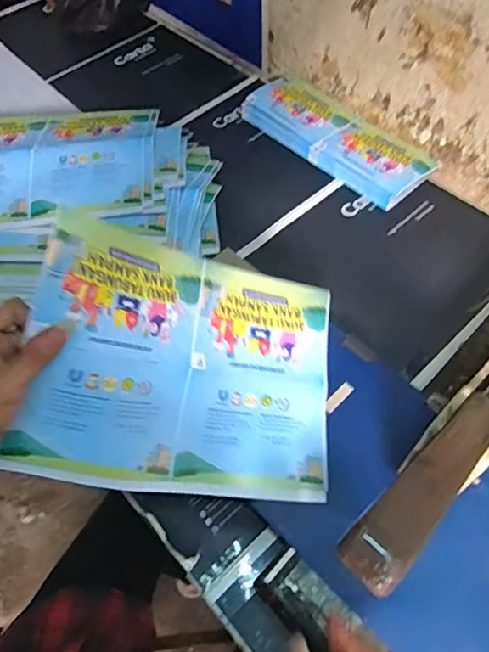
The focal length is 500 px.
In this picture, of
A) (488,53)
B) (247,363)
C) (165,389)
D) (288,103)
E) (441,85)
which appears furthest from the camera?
(288,103)

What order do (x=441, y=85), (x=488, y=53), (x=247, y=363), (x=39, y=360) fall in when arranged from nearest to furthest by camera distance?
(x=39, y=360) < (x=247, y=363) < (x=488, y=53) < (x=441, y=85)

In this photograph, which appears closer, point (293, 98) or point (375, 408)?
point (375, 408)

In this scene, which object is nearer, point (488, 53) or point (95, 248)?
point (95, 248)

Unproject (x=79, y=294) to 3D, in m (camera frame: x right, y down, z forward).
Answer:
(-0.131, -0.025, 0.394)

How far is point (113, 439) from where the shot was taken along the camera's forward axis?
429 mm

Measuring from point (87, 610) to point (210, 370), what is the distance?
0.30 meters

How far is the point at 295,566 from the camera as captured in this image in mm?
452

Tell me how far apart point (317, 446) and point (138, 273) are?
24.4 cm

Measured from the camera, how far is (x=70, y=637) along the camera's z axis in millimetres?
504

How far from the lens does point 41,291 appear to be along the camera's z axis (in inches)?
14.99

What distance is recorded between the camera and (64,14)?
99.5cm

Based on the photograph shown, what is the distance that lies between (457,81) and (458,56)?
0.103ft

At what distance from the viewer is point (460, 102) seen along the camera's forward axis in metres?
0.65

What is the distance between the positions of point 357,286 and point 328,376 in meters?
0.17

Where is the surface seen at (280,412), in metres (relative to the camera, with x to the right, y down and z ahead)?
(0.037, 0.088, 0.506)

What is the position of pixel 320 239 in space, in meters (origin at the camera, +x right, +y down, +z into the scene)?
(0.106, -0.120, 0.689)

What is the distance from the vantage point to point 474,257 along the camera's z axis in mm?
643

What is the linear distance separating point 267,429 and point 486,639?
0.25 meters

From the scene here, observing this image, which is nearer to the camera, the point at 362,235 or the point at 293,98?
the point at 362,235

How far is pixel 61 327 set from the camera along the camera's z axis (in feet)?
1.27

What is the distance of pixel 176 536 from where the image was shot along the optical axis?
0.49 meters

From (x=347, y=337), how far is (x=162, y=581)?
910 millimetres
